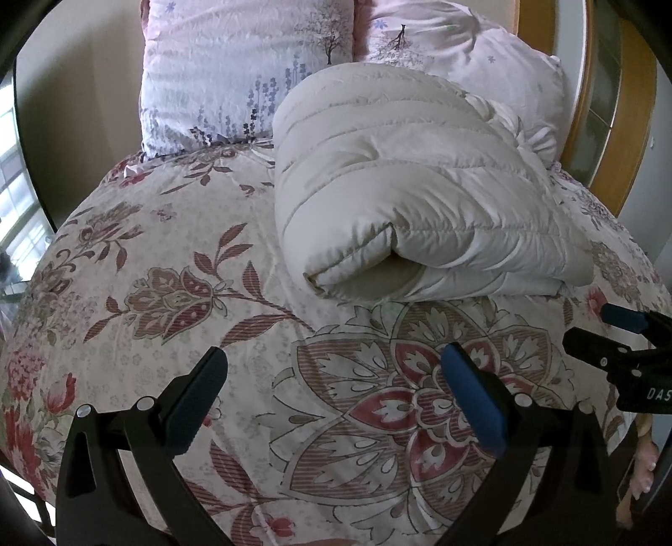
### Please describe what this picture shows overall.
A bed with a red, brown and cream floral sheet fills most of the view, with a folded cream padded item on it and two printed pillows behind. Black gripper jaws with dark blue pads reach in from the bottom and the right. A bright window is at the left and a wood-framed glass panel is at the upper right.

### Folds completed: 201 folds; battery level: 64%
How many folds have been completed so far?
201 folds

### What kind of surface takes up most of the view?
It is a bed covered with a flower-patterned sheet.

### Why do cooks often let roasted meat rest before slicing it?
Resting helps the meat hold on to its juices when it is cut.

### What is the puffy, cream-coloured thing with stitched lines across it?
A folded quilted blanket or padded item

### What's the depth of the pillows at (247, 62) in this frame? Roughly is fine.
Depth: 0.28 m.

